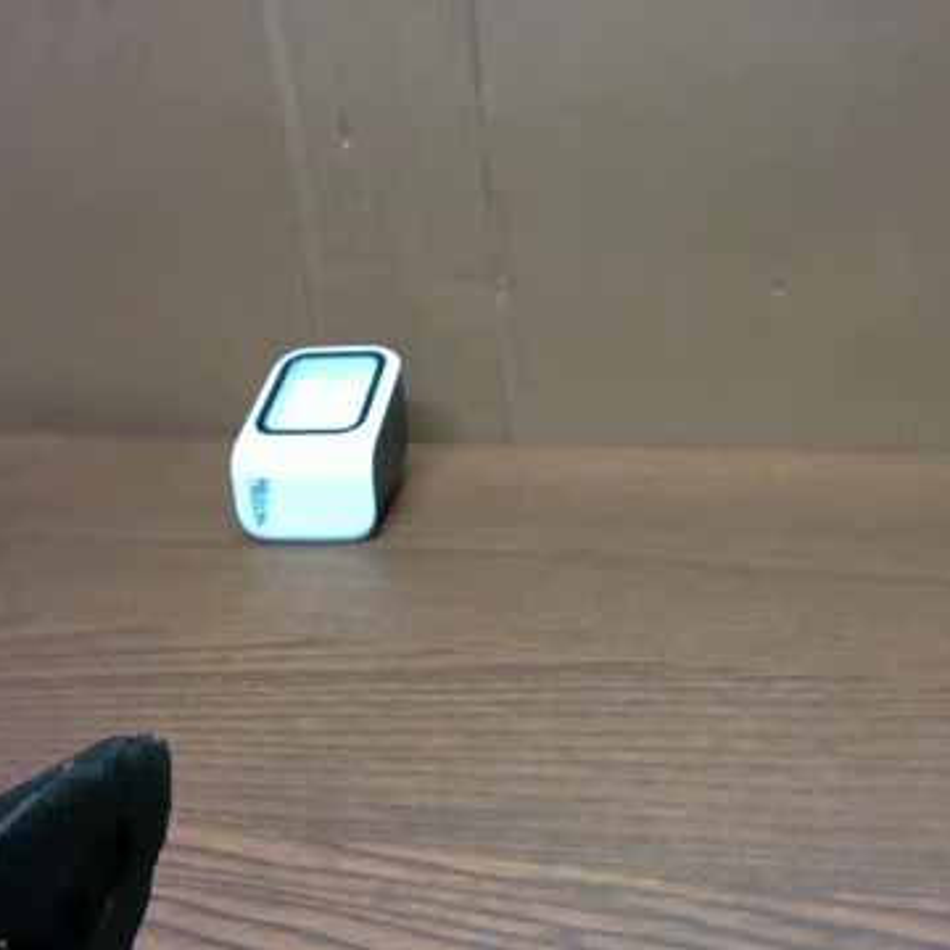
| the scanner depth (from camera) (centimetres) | 51 |
